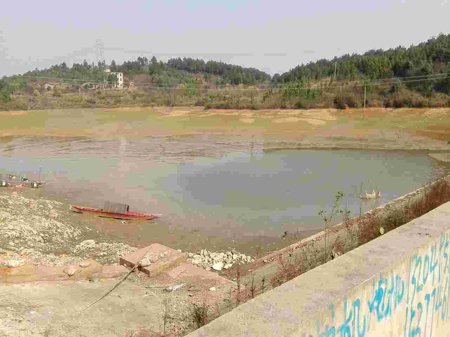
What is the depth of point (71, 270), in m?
6.969
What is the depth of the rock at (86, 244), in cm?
972.7
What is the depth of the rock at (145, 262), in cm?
747.7
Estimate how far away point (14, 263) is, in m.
7.059
